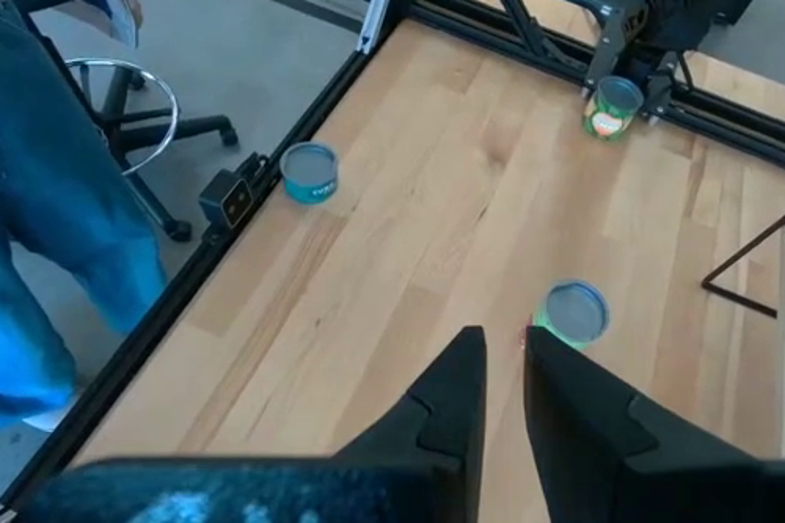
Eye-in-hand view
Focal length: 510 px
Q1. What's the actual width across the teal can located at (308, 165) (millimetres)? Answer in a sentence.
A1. The teal can located at (308, 165) measures 61 mm across.

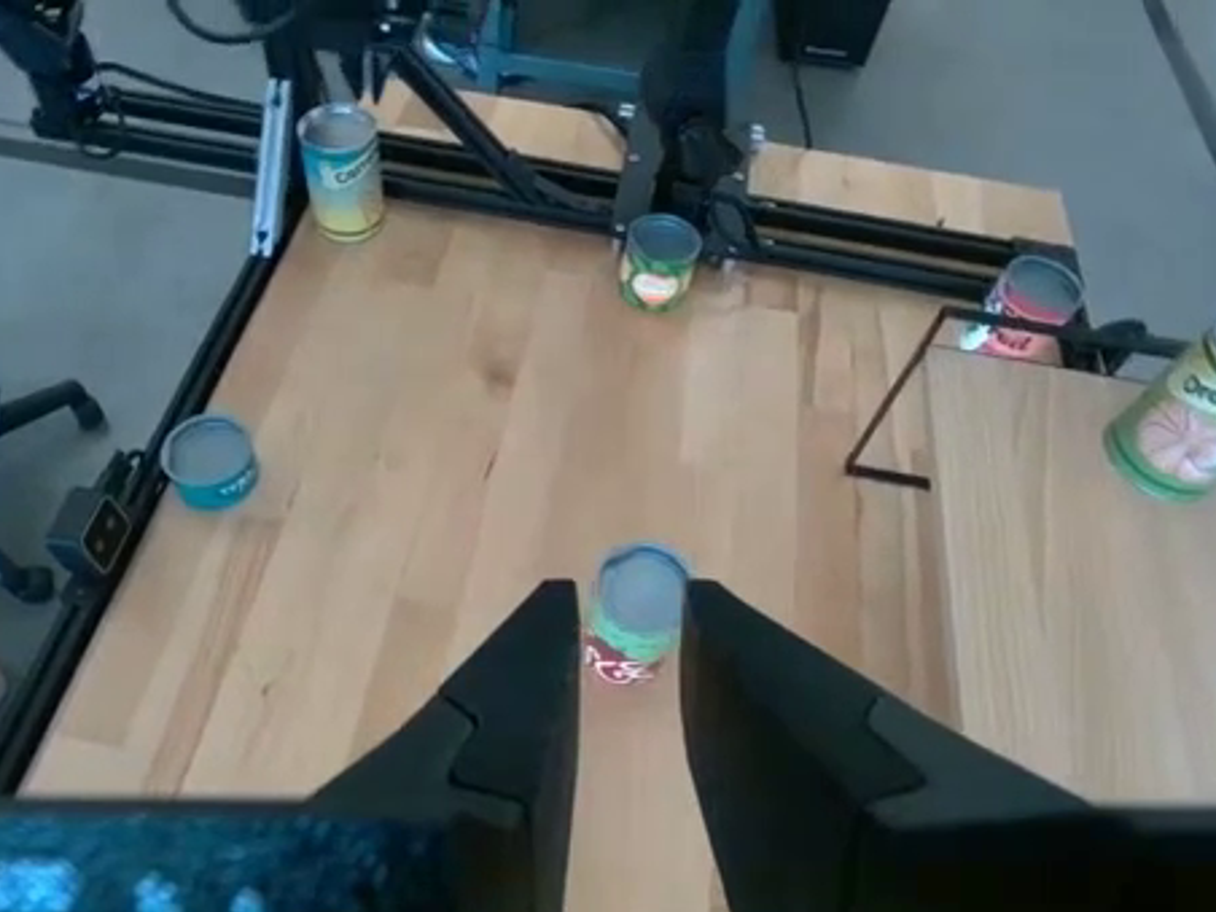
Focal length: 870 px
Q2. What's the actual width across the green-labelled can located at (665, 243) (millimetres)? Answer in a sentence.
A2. The green-labelled can located at (665, 243) measures 63 mm across.

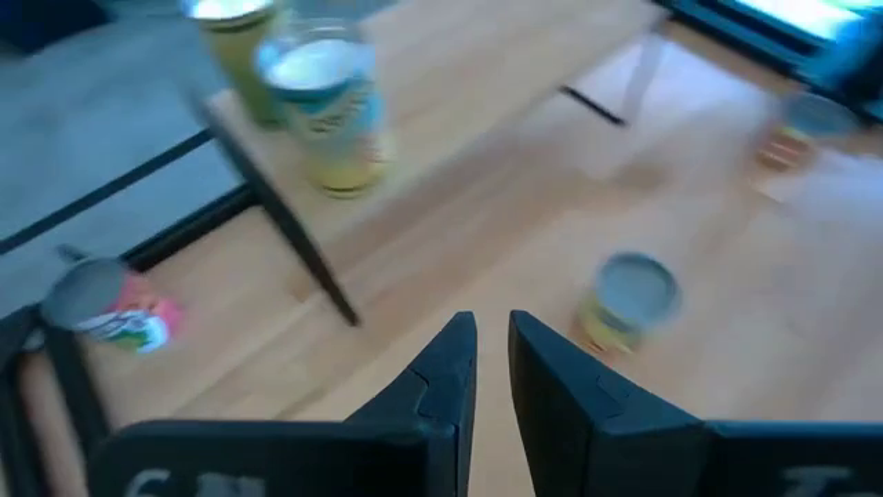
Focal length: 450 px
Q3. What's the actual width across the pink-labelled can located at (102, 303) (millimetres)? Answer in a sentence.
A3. The pink-labelled can located at (102, 303) measures 68 mm across.

